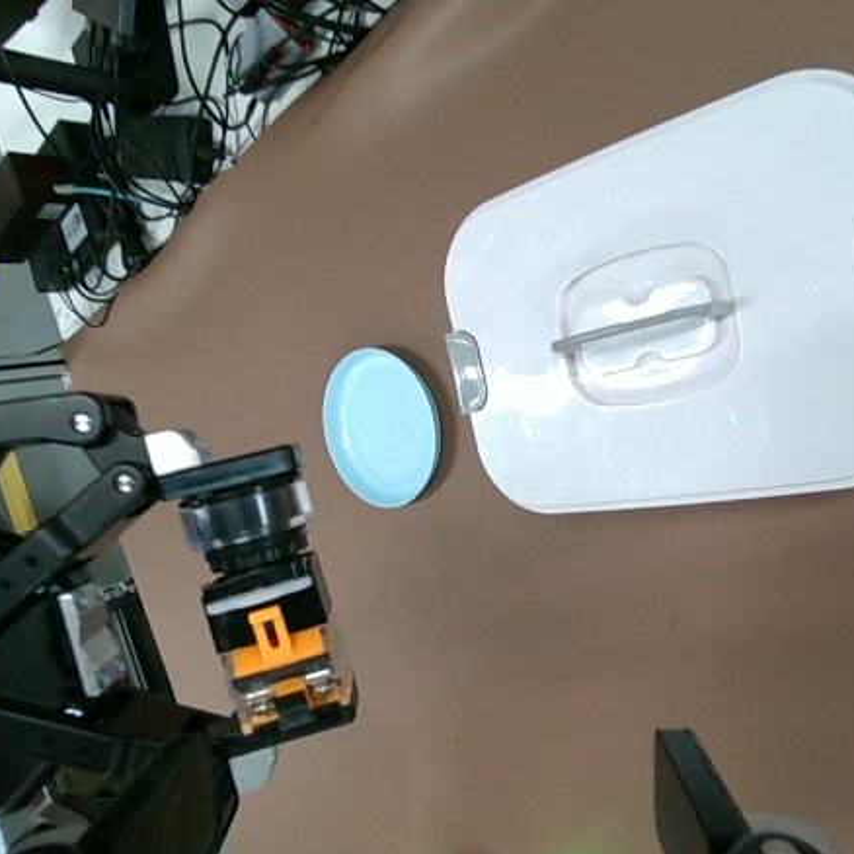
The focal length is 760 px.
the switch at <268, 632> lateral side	left
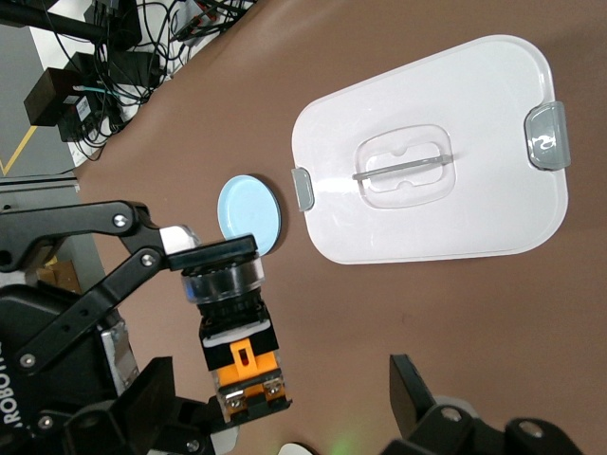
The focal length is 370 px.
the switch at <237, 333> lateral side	left
